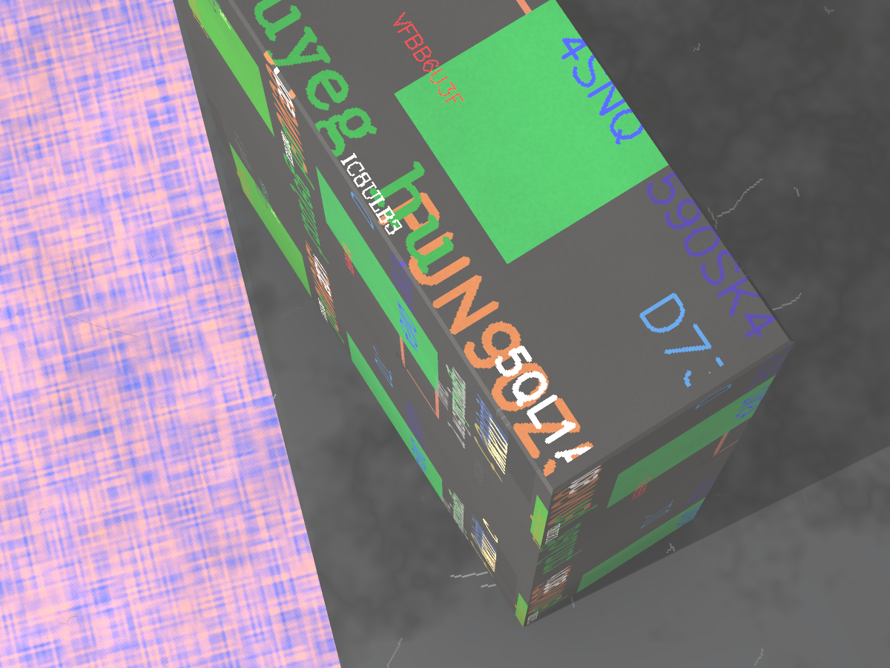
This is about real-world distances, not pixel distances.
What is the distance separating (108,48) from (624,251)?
934mm

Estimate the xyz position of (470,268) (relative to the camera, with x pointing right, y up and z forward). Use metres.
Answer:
(0.005, 0.013, 0.479)

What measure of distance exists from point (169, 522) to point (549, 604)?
67.5cm

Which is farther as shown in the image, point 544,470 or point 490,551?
point 490,551

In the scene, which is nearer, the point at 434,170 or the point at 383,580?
the point at 434,170

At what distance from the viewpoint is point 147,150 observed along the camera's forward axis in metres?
1.359

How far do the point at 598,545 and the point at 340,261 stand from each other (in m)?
0.096

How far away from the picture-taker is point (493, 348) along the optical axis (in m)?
0.475

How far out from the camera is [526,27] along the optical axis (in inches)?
19.32

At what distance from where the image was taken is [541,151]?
48.4cm

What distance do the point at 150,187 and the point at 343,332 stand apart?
2.317 feet

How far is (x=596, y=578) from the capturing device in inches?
26.41

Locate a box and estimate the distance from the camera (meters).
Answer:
(498, 265), 0.479 meters

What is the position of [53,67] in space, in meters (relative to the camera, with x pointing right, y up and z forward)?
(-0.222, 0.151, 1.371)

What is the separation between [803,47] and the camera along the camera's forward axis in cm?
71.4

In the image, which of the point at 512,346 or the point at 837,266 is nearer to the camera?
the point at 512,346

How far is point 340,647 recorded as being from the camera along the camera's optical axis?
67.3 cm

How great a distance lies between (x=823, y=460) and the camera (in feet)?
2.245
